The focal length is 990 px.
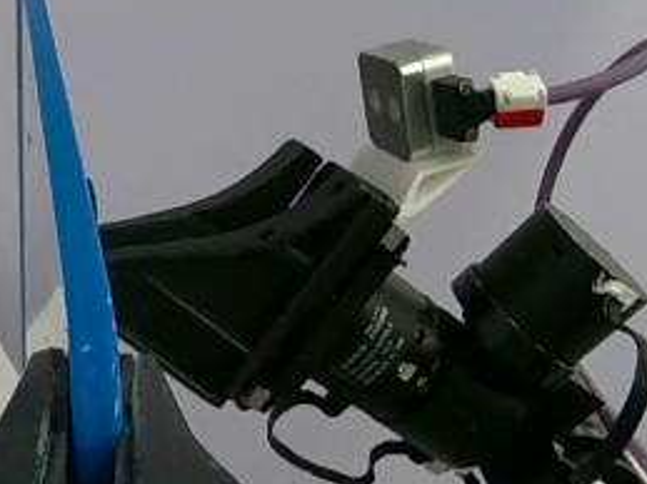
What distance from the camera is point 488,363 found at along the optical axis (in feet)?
1.388

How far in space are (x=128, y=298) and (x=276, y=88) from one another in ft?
2.066

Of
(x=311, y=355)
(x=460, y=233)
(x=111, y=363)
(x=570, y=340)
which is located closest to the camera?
(x=111, y=363)

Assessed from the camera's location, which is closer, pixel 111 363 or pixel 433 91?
pixel 111 363

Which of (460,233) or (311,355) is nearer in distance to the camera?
(311,355)

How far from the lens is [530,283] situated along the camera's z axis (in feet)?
1.350

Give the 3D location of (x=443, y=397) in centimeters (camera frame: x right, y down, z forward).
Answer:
(4.8, 6.4, 41.7)

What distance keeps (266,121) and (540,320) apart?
0.588m

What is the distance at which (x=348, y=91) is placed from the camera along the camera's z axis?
37.44 inches

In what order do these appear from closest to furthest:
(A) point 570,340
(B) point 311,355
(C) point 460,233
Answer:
(B) point 311,355 < (A) point 570,340 < (C) point 460,233

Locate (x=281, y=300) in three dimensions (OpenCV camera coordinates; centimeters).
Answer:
(-1.7, 2.2, 36.6)

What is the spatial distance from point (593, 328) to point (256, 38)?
2.055 feet

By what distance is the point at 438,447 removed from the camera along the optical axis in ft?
1.414

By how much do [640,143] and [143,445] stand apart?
0.857 metres

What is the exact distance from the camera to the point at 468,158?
1.303ft

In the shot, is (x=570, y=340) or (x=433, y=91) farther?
(x=570, y=340)

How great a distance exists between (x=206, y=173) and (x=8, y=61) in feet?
0.842

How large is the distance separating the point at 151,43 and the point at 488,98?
66.6cm

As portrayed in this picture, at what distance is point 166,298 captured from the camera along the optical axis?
0.359 m

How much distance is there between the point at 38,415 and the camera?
0.109 m

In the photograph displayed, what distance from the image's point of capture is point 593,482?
0.437m

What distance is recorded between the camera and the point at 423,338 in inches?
16.03

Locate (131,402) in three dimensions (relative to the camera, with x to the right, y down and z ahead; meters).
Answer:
(-0.023, 0.019, 0.115)
